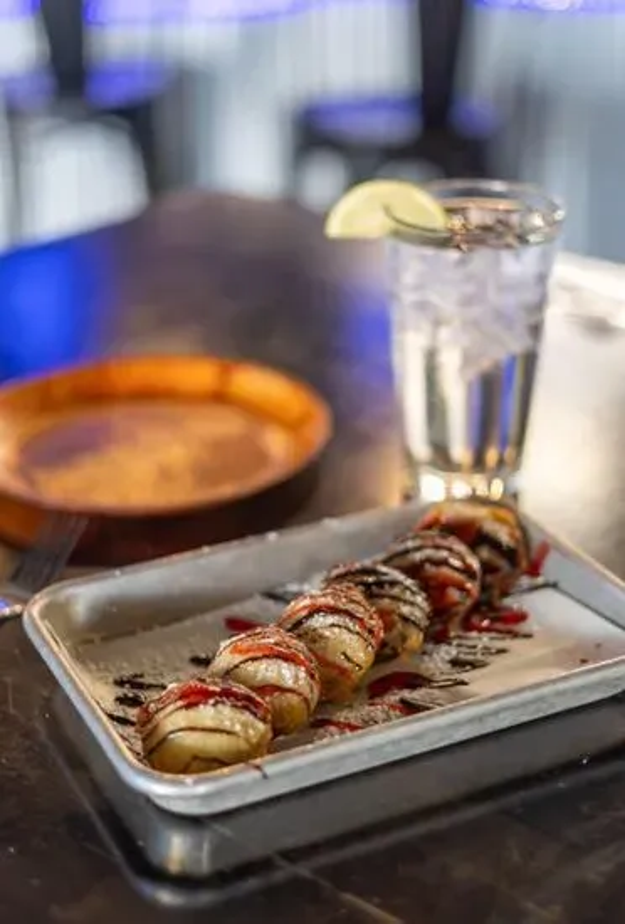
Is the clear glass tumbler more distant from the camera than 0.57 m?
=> Yes.
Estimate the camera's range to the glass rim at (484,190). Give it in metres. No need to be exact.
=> 1.22 m.
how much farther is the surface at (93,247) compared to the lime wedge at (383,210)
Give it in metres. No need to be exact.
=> 0.43 m.
